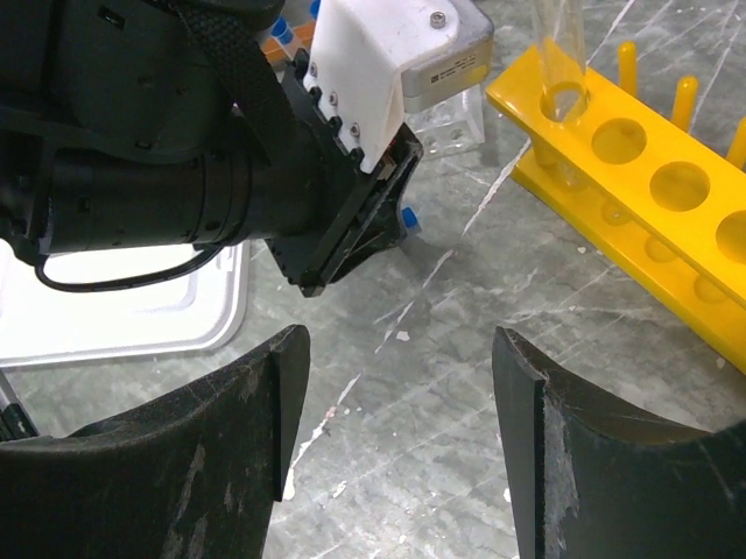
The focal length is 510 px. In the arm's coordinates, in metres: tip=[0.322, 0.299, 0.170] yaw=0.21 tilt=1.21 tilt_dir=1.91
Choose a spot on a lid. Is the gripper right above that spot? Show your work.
Lid: pixel (41, 326)
Where the gripper would land: (505, 392)
Gap right in the picture ≈ -0.393 m
Gap up in the picture ≈ 0.066 m
Picture right, in the arm's axes = (cos(yaw), sin(yaw)) = (cos(0.21), sin(0.21)) = (0.978, 0.208)
Picture up, in the arm's axes = (-sin(yaw), cos(yaw)) = (-0.208, 0.978)
Move = gap right * picture right + gap up * picture up = -0.393 * (0.978, 0.208) + 0.066 * (-0.208, 0.978) = (-0.398, -0.017) m
New position = tip + move = (0.322, 0.299) + (-0.398, -0.017) = (-0.076, 0.282) m
Length of the move = sqrt((-0.398)^2 + (-0.017)^2) = 0.398 m
Lined up (within 0.02 m)? 0.398 >= 0.02, so no
